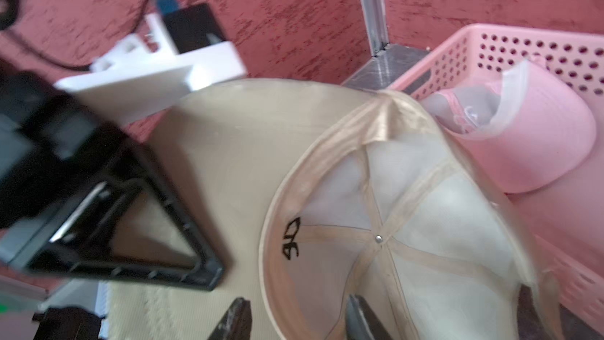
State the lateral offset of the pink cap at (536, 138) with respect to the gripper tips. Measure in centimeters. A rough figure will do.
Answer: right 29
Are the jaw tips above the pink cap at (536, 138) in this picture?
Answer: no
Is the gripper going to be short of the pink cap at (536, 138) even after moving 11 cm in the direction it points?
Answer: yes
